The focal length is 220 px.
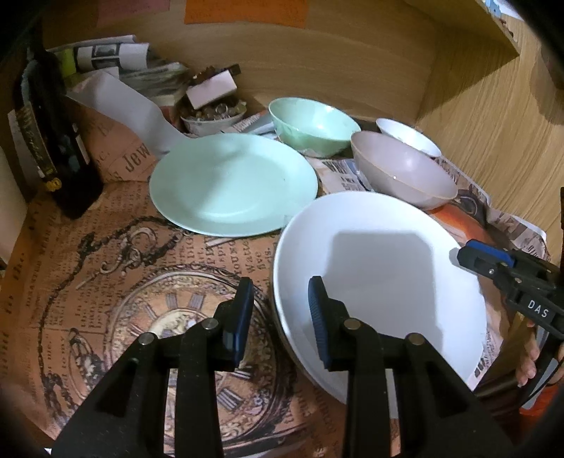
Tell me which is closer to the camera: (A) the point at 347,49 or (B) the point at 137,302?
(B) the point at 137,302

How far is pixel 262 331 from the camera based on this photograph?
0.423 ft

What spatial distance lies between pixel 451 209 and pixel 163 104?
446 millimetres

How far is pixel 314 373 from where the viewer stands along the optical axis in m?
0.082

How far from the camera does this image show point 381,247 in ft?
0.588

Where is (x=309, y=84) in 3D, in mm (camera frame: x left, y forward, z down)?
(-53, 343, -269)

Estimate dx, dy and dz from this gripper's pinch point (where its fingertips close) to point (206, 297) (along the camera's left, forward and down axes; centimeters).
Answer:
(5.3, 1.1, 1.5)

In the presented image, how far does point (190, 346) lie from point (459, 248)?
0.227 metres

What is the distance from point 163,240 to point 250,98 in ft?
1.008

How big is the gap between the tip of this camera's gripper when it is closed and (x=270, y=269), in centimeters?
3.8

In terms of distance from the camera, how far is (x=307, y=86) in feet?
1.133

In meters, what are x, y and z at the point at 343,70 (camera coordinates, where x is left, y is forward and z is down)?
(-0.121, 0.326, -0.302)

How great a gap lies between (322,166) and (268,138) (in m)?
0.097

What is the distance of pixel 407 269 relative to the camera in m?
0.167

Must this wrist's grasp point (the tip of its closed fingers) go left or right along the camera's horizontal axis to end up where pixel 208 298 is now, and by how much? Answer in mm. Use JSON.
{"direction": "left", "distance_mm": 52}

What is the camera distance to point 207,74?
246mm

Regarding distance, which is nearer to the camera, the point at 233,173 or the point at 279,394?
the point at 279,394

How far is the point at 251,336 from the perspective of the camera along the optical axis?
0.412 ft

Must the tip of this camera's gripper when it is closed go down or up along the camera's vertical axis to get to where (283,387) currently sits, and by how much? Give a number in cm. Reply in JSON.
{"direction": "down", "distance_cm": 6.2}

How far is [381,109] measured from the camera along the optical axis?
1.307ft

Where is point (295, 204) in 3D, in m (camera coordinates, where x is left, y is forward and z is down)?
(-0.013, 0.212, -0.022)

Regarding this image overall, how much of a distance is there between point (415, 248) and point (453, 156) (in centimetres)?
32.4

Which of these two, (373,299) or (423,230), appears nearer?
(373,299)

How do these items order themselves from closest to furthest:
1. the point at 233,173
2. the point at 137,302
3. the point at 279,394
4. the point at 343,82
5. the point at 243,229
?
the point at 279,394 → the point at 137,302 → the point at 243,229 → the point at 233,173 → the point at 343,82

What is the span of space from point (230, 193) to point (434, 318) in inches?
9.03

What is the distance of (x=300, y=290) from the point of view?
5.25 inches

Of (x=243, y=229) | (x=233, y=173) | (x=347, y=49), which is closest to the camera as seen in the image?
(x=243, y=229)
